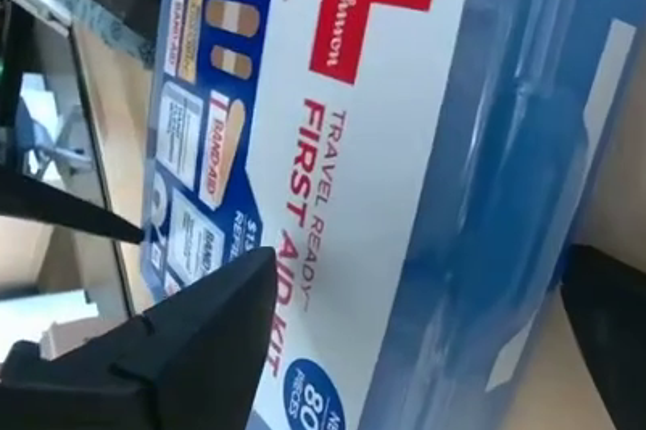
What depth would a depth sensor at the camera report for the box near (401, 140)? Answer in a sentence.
It's roughly 3.6 inches from the lens.
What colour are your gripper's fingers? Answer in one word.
Black
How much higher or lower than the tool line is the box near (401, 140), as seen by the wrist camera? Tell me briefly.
Roughly 1.2 inches up.
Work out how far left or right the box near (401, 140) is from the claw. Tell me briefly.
About 0.3 inches to the left, I think.
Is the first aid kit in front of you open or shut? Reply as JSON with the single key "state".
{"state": "shut"}
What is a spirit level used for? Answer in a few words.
Checking whether a surface is level
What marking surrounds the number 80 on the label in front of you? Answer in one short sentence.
The number 80 is printed in white inside a blue circle.
